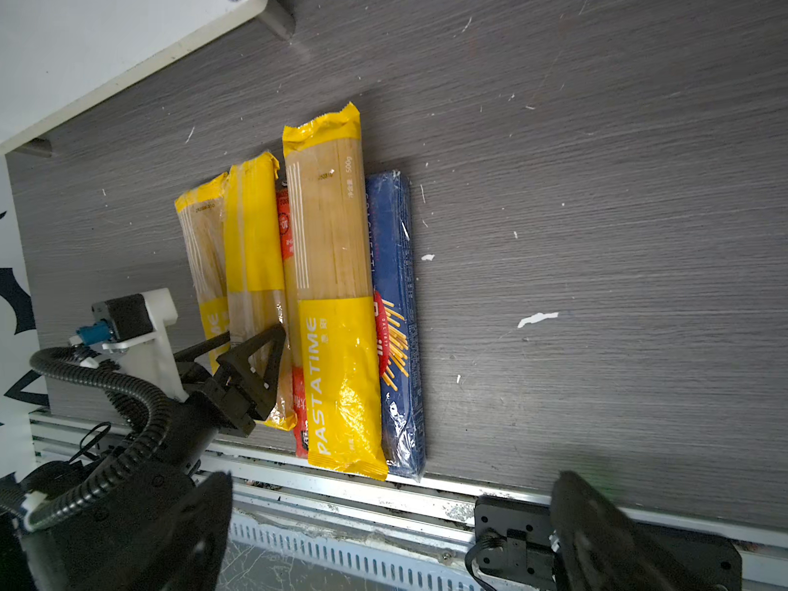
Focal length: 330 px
Input: the yellow Pastatime pack @ (205,245) or the dark-blue pack @ (397,286) closer to fingers
Output: dark-blue pack
Input: After a 10 cm push forward along its pointing axis, is the end effector still shy of the red pack @ (284,220)? Return a boolean.
Output: True
Input: Which way is the red pack @ (284,220) from the gripper, left or right?
Output: left
